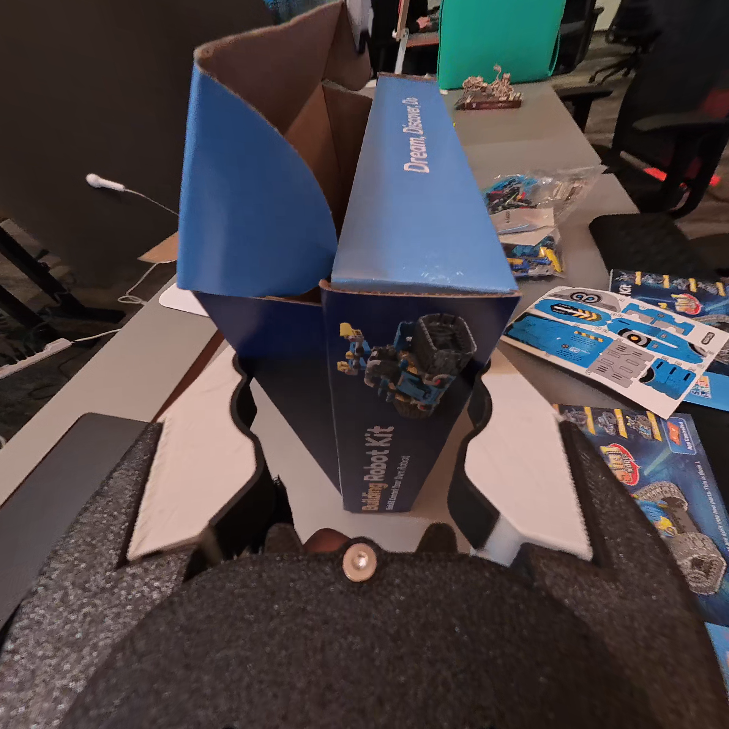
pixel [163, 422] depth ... 8.5 cm.
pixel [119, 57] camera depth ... 28.7 cm.
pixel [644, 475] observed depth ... 24.4 cm.
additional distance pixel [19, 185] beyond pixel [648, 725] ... 19.9 cm.
